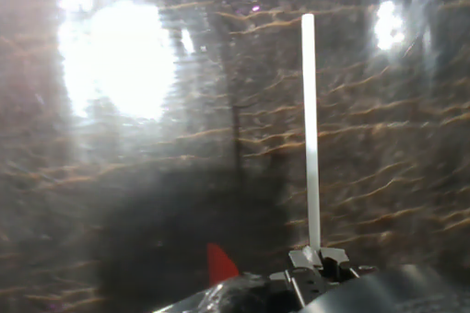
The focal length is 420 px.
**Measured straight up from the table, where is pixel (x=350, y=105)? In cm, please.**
0.0

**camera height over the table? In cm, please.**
50.1

